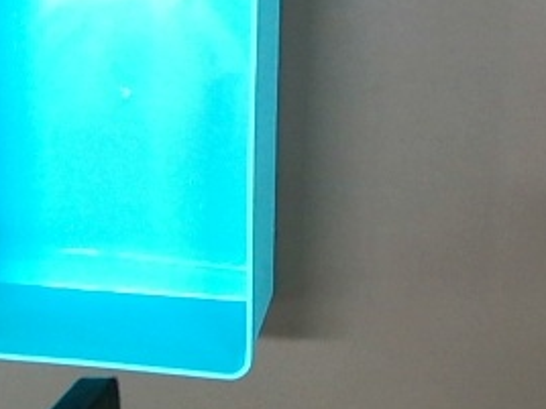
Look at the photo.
The distance between the lens and the surface at column 355, row 302 is 59 centimeters.
The distance between the lens and the surface at column 263, row 365 is 62 centimeters.
The distance between the lens and the surface at column 100, row 23 is 58 centimeters.
The distance between the lens and the surface at column 314, row 200 is 58 centimeters.
The distance between the lens and the surface at column 7, row 338 is 56 centimeters.
The distance between the lens and the surface at column 536, row 237 is 55 centimeters.
The distance between the lens and the surface at column 347, row 169 is 57 centimeters.
Taking depth into account, the surface at column 7, row 338 and the surface at column 355, row 302 are 24 centimeters apart.
